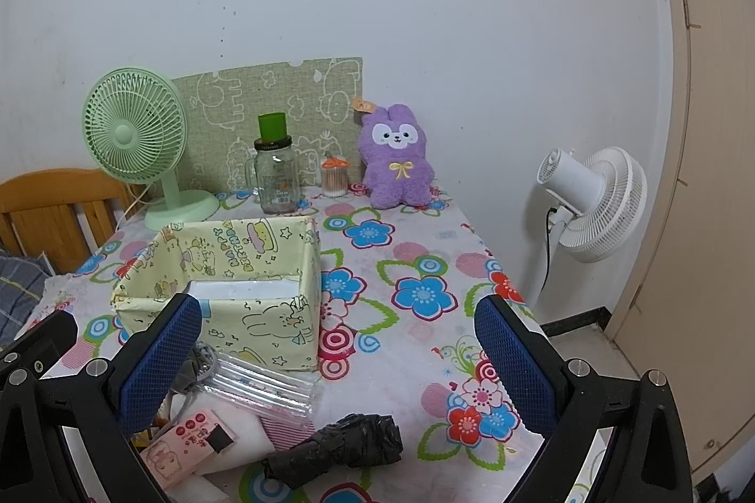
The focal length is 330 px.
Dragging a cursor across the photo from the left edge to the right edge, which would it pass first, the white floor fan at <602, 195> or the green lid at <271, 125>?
the green lid
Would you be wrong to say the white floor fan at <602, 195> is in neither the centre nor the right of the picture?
yes
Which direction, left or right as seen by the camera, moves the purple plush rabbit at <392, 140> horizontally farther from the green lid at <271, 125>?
right
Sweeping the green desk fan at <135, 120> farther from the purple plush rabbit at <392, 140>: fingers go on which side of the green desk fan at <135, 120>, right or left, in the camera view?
right
